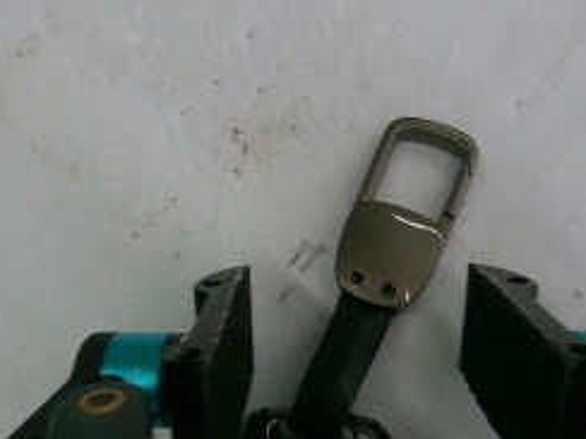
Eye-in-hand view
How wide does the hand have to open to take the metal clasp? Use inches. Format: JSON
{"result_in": 0.8}

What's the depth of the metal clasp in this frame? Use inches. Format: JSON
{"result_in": 4.2}

